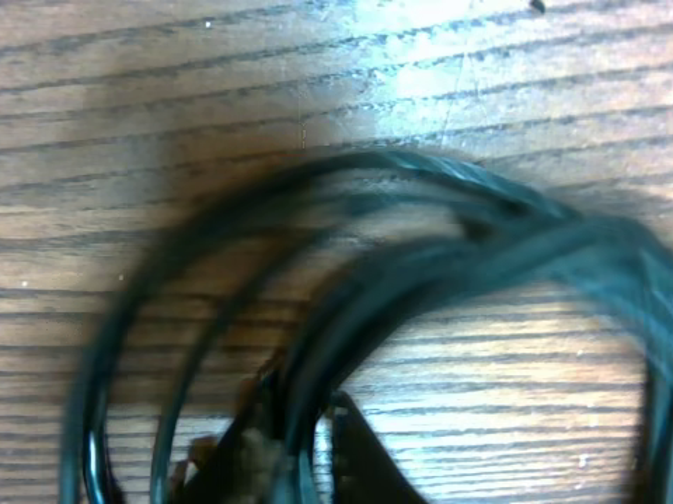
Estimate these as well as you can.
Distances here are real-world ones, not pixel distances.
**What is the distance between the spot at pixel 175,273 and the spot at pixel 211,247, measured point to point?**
About 0.009 meters apart.

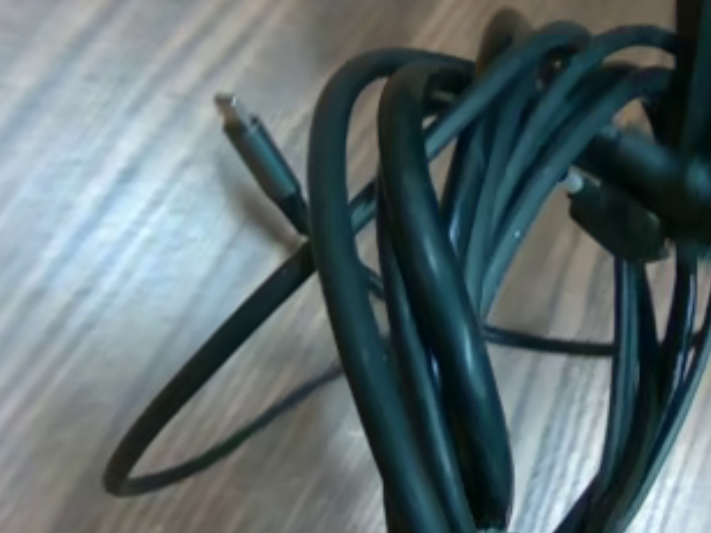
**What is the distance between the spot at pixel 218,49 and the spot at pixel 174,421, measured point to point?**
About 0.109 meters apart.

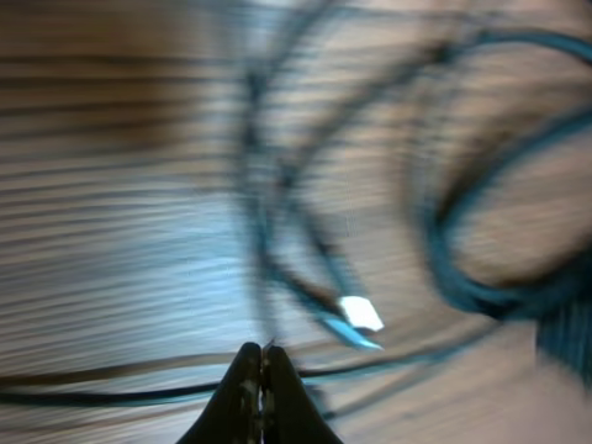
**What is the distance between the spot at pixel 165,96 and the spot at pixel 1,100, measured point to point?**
About 0.038 meters apart.

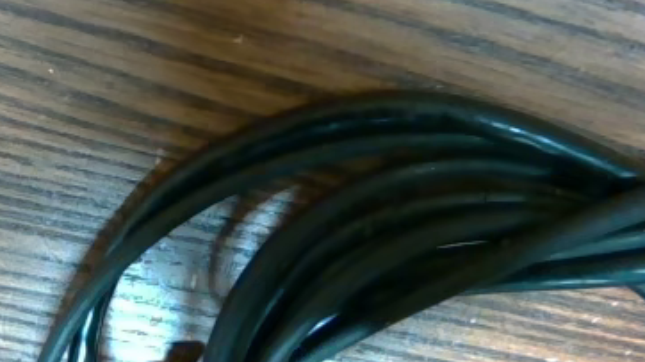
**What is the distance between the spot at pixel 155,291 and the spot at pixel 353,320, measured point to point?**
About 0.034 meters apart.

